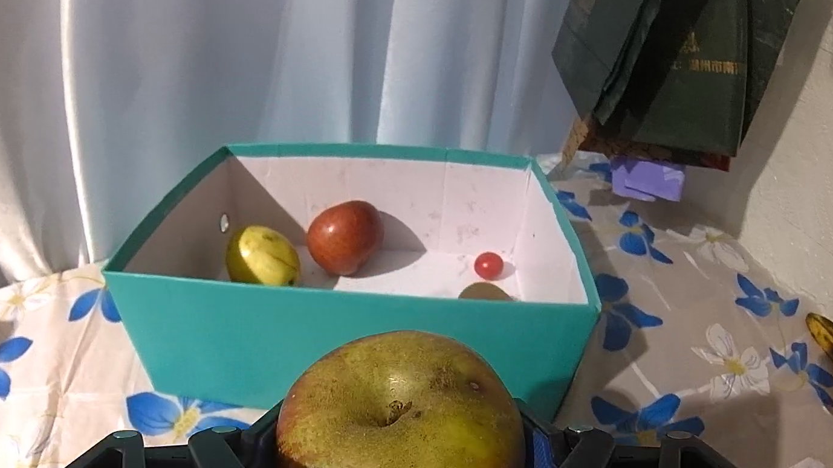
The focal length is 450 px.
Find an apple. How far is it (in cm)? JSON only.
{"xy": [400, 430], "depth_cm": 10.0}
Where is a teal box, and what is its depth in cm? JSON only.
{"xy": [209, 337], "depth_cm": 24.5}
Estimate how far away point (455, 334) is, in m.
0.227
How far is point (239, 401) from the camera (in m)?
0.285
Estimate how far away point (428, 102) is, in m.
0.490
